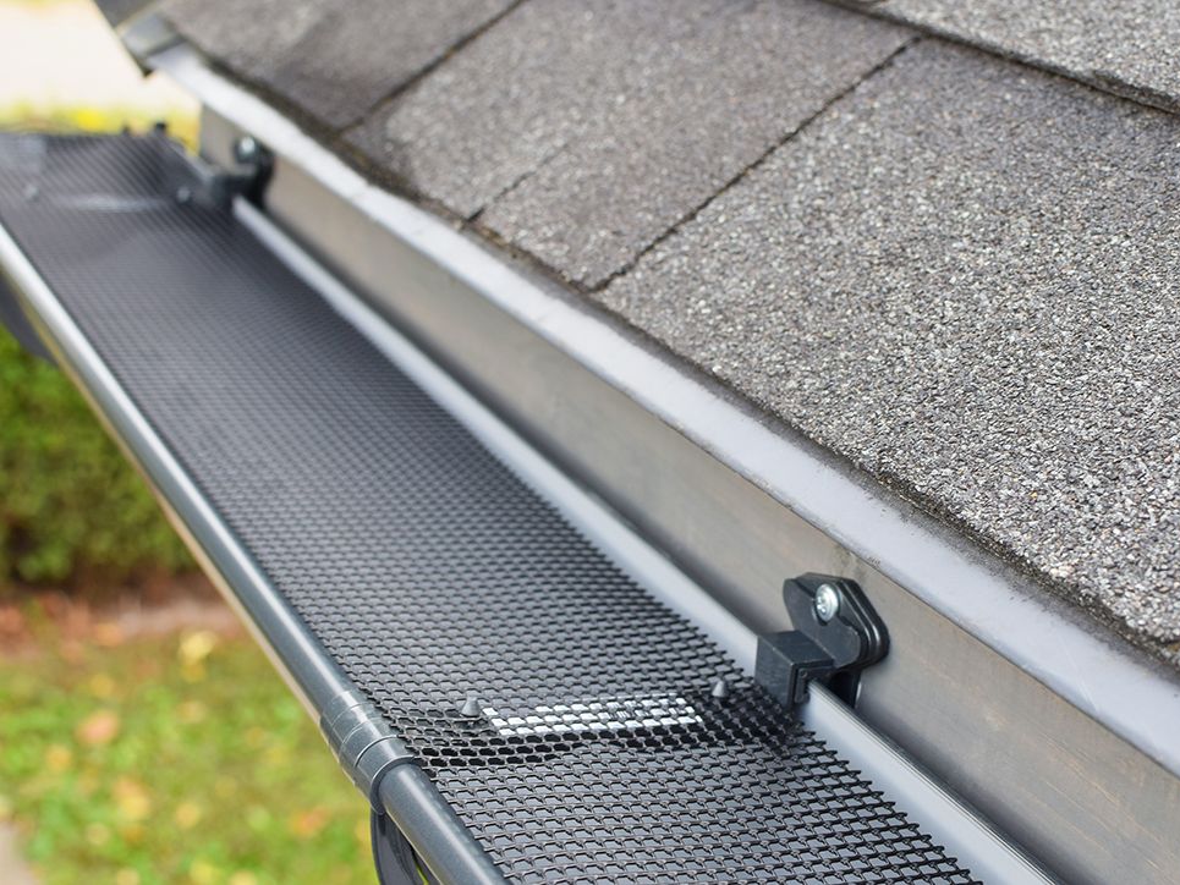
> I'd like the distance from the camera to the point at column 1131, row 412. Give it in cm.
54.9 centimeters.
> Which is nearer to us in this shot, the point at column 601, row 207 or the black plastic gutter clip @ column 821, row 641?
Pretty sure it's the black plastic gutter clip @ column 821, row 641.
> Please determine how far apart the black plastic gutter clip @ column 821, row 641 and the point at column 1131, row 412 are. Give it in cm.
Roughly 12.0 centimeters.
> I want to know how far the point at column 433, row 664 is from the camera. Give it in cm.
61.9 centimeters.
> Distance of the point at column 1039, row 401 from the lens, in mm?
Roughly 564 millimeters.
